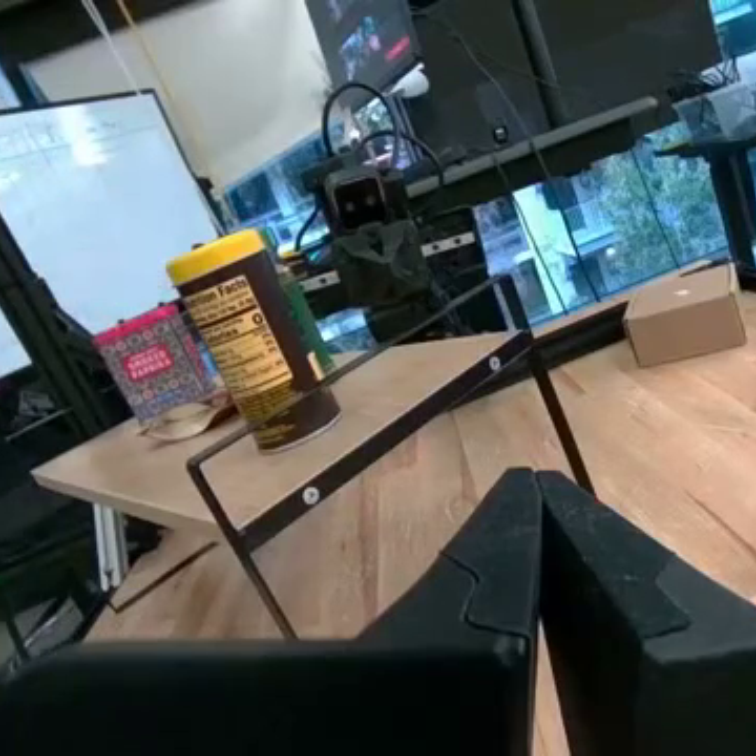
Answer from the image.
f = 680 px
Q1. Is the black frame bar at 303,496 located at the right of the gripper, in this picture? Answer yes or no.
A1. no

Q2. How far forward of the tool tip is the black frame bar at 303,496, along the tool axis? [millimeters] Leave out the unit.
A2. 145

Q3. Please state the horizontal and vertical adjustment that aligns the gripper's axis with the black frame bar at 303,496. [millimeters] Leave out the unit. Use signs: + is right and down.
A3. -79, 84

